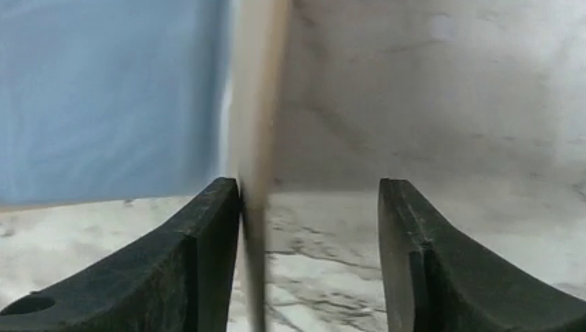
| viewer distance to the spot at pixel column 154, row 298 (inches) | 3.2 |
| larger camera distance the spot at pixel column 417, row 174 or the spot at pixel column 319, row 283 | spot at pixel column 319, row 283 |
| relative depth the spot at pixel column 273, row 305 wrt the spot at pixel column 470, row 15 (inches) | 2.8 |
